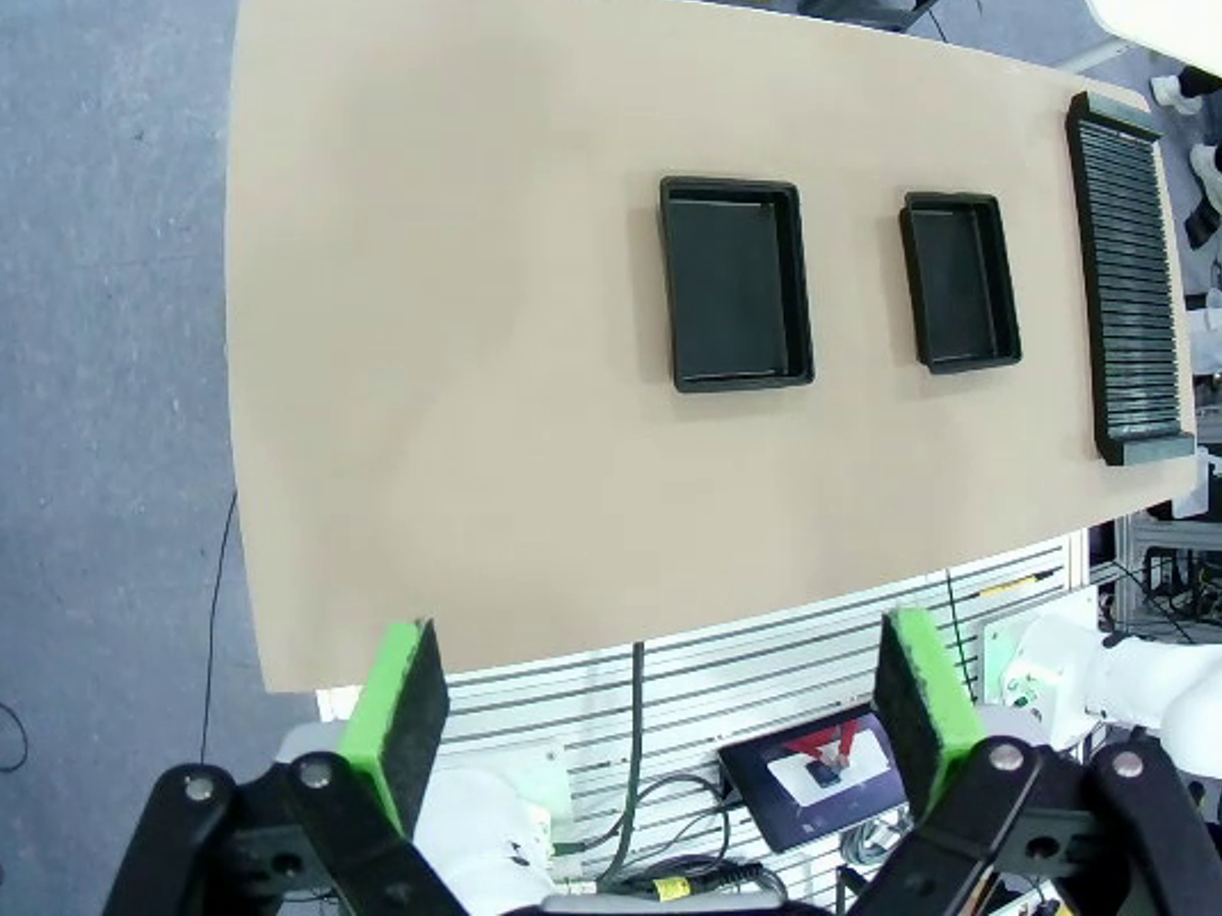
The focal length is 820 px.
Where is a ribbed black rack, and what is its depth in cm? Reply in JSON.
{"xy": [1108, 138], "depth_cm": 96.0}
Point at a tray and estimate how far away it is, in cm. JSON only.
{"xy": [734, 231], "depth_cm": 75.5}
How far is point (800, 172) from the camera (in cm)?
78.8
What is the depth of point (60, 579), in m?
1.201
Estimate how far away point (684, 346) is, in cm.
72.8
